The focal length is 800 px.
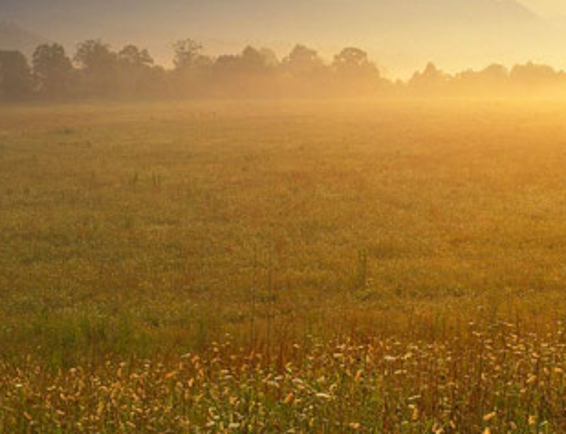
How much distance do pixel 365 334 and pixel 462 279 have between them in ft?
21.6

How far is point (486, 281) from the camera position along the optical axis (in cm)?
1924

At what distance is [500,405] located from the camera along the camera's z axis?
7.34m

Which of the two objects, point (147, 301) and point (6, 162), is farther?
point (6, 162)

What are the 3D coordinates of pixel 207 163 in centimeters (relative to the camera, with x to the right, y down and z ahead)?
(-441, -317, 4996)

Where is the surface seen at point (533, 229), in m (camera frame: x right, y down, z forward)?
(8.06, 0.40, 25.03)

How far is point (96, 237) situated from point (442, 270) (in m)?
12.7

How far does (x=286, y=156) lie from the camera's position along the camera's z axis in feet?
172

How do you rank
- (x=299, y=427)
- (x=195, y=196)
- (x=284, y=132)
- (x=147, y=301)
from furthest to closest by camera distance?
1. (x=284, y=132)
2. (x=195, y=196)
3. (x=147, y=301)
4. (x=299, y=427)

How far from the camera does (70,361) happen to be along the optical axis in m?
14.7

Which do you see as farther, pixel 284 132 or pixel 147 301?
pixel 284 132

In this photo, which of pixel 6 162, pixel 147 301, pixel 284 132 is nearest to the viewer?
pixel 147 301

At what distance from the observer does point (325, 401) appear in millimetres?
7650

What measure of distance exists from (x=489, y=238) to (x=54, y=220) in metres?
16.5

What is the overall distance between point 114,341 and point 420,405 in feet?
30.9

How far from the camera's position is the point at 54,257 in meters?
25.2

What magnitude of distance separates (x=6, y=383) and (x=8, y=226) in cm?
2090

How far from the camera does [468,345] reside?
10.5 metres

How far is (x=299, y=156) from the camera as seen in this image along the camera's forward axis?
52.1 metres

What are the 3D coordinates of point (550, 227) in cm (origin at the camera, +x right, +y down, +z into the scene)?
(865, 35, 2517)

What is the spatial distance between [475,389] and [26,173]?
4417cm

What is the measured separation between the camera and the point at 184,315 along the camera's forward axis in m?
18.0

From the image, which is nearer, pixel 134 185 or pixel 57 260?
pixel 57 260
